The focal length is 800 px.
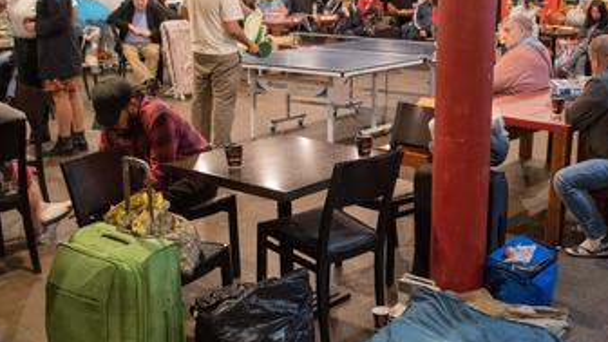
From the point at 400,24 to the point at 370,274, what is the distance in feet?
42.1

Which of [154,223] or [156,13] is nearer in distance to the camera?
[154,223]

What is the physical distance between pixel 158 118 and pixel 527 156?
397 cm

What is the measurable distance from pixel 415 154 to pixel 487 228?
111 centimetres

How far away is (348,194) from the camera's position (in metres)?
3.27

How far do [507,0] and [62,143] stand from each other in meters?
11.1

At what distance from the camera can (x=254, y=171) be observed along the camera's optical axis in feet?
11.8

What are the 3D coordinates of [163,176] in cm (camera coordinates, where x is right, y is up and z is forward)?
(-63, -2, 381)

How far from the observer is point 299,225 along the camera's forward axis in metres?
3.66

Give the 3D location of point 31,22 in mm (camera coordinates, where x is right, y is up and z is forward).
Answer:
(-2155, 1190, 6791)

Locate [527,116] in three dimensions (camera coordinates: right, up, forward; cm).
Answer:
(144, 35, 508)

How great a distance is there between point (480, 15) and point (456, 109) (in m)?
0.44

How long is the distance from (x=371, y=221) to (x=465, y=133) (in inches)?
59.5

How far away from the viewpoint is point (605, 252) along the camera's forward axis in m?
4.52

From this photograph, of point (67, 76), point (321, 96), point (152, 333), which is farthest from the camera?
point (321, 96)

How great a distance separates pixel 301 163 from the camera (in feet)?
12.3

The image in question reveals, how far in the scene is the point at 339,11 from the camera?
14.3 m

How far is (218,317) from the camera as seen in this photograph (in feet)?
10.0

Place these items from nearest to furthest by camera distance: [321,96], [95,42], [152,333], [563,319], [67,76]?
[152,333]
[563,319]
[67,76]
[321,96]
[95,42]

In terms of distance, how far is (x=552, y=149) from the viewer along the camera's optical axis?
5021 millimetres

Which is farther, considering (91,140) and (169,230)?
(91,140)

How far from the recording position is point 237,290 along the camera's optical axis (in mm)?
3149
